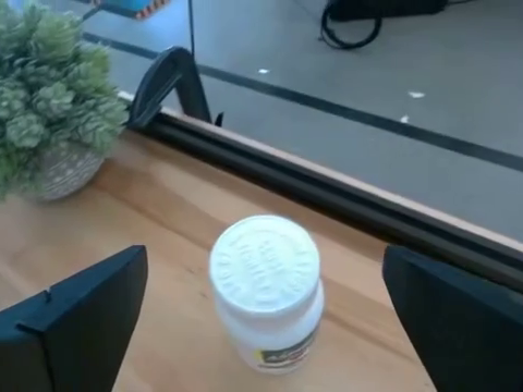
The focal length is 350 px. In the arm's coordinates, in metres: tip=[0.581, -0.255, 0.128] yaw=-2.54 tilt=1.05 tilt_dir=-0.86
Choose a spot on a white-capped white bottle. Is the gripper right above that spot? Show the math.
White-capped white bottle: pixel (266, 288)
Where the gripper would land: (279, 295)
Offset right in the image ~ -0.005 m
Offset up in the image ~ 0.003 m
Image right, in the arm's axes = (cos(yaw), sin(yaw)) = (cos(-2.54), sin(-2.54)) = (-0.824, -0.566)
Image up, in the arm's axes = (-sin(yaw), cos(yaw)) = (0.566, -0.824)
Move = offset right * image right + offset up * image up = -0.005 * (-0.824, -0.566) + 0.003 * (0.566, -0.824) = (0.006, 0.000) m
New position = tip + move = (0.581, -0.255) + (0.006, 0.000) = (0.587, -0.255) m
Distance to move = sqrt(0.006**2 + 0.000**2) = 0.006 m
Lined up (within 0.02 m)? 0.006 < 0.02, so yes
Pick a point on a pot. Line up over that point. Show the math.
Pot: pixel (68, 171)
Where the gripper would land: (279, 295)
Offset right in the image ~ -0.157 m
Offset up in the image ~ 0.133 m
Image right, in the arm's axes = (cos(yaw), sin(yaw)) = (cos(-2.54), sin(-2.54)) = (-0.824, -0.566)
Image up, in the arm's axes = (-sin(yaw), cos(yaw)) = (0.566, -0.824)
Move = offset right * image right + offset up * image up = -0.157 * (-0.824, -0.566) + 0.133 * (0.566, -0.824) = (0.205, -0.021) m
New position = tip + move = (0.581, -0.255) + (0.205, -0.021) = (0.786, -0.276) m
Distance to move = sqrt(0.205**2 + (-0.021)**2) = 0.206 m
Lined up before moving (within 0.02 m)? 0.206 >= 0.02, so no
